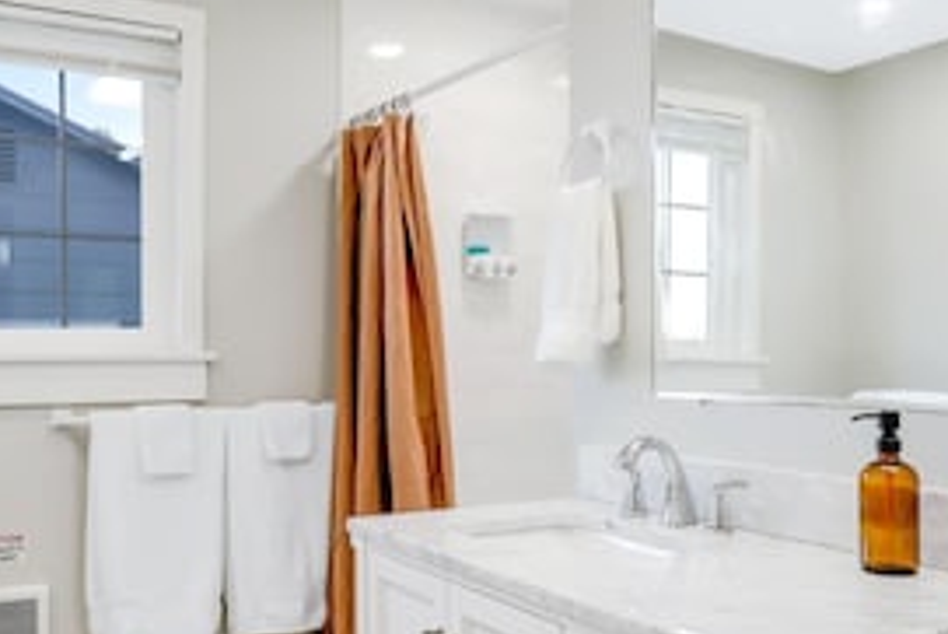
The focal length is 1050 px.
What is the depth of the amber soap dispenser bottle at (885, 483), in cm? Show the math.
Opposite edges: (889, 408), (889, 576)
Physical span ≈ 23.3 cm
Span in the image = 576 - 408 = 168 px
Depth = focal length * physical span / span in the image = 1050 * 23.3 / 168 = 145.6 cm
